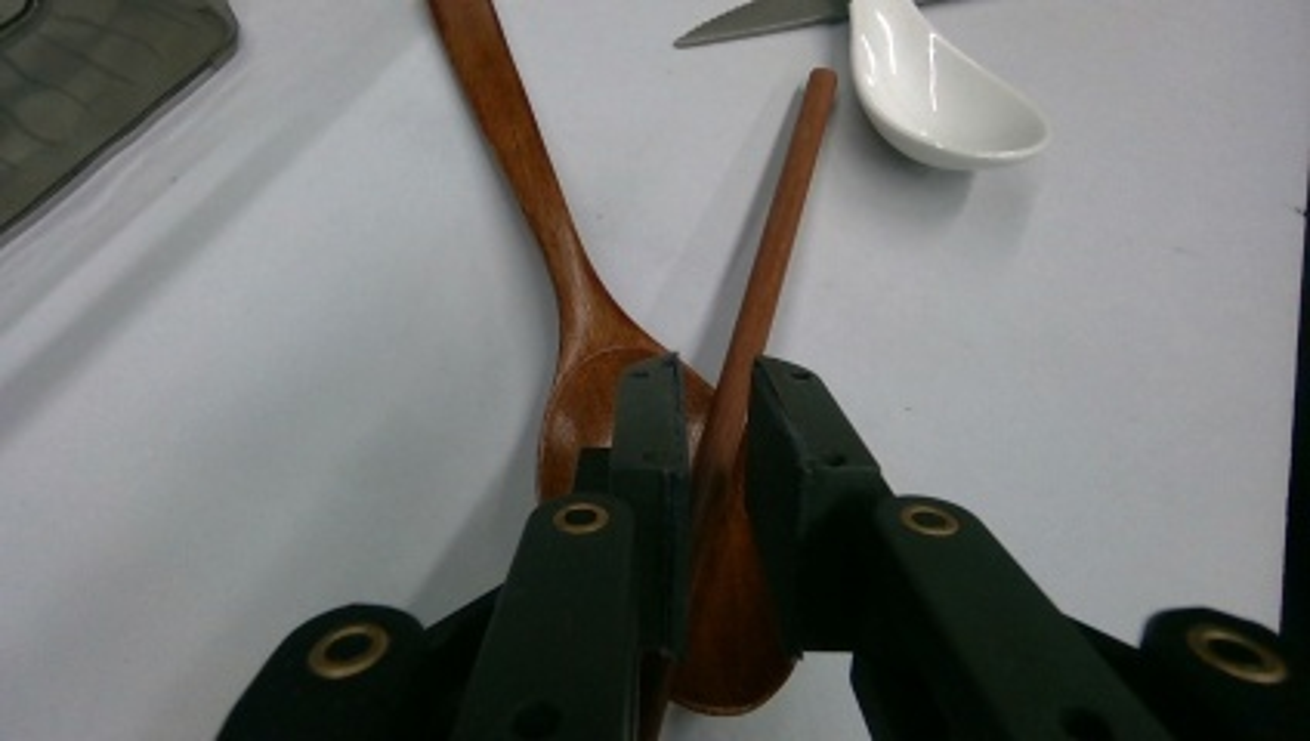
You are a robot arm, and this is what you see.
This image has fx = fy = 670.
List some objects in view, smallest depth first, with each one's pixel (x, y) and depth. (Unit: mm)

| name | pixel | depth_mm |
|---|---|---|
| brown wooden spoon | [733, 662] | 111 |
| brown wooden spoon | [597, 341] | 136 |
| white ceramic spoon | [919, 91] | 169 |

